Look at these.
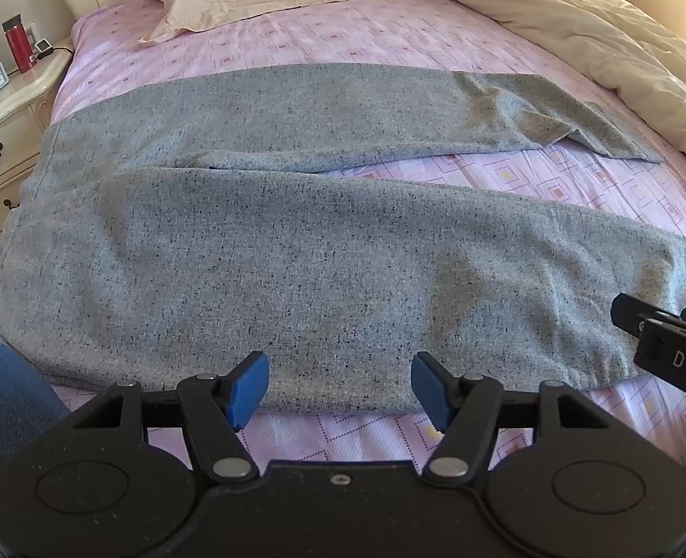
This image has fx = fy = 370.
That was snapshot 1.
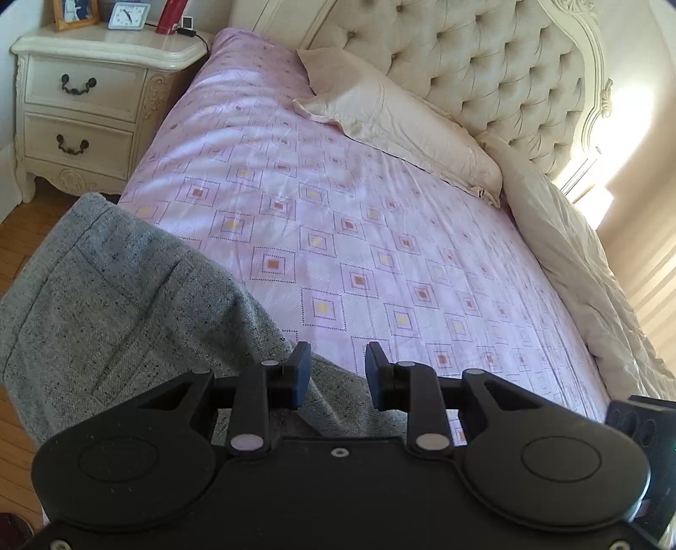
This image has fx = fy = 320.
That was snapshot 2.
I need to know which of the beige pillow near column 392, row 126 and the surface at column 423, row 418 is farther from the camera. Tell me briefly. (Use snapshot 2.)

The beige pillow near column 392, row 126 is farther.

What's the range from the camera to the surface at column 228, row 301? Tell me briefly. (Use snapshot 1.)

Maybe 24 cm.

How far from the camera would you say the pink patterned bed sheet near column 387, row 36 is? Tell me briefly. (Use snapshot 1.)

It's 50 cm away.

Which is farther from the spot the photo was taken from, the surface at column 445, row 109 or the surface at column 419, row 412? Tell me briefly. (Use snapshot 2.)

Probably the surface at column 445, row 109.

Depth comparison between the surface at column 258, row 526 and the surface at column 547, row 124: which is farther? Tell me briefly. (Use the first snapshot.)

The surface at column 547, row 124 lies farther out.

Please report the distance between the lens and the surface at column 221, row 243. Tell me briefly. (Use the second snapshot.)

The surface at column 221, row 243 sits about 24 cm away.

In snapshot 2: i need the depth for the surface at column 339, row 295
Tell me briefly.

The depth is 27 cm.

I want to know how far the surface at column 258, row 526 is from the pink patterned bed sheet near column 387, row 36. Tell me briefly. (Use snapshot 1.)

Looks like 63 cm.

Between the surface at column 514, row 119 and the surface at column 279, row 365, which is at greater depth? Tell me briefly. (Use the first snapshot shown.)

The surface at column 514, row 119 is more distant.

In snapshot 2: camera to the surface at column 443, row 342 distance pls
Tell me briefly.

The surface at column 443, row 342 sits about 30 cm away.

